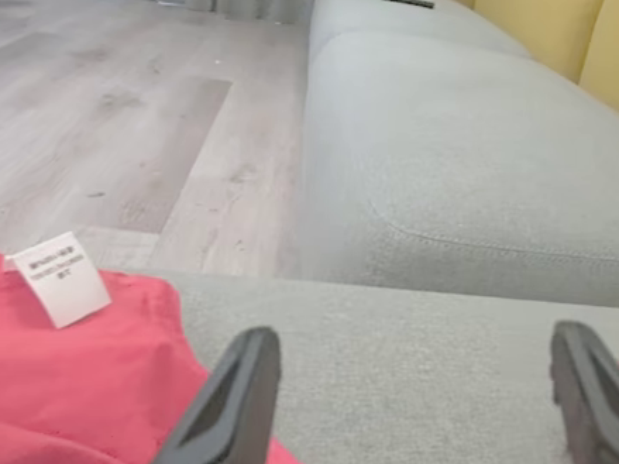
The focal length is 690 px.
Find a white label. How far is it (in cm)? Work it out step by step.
Pixel: (55, 268)
Edges: (39, 244), (84, 316)
Apparent span = sqrt((84 - 39)^2 + (316 - 244)^2) = 85 px
Real span ≈ 3.3 cm
Depth = focal length * real span / apparent span = 690 * 3.3 / 85 = 26.8 cm
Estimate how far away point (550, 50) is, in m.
1.82
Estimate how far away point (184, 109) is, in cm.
193.5
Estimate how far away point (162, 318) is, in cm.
32.3
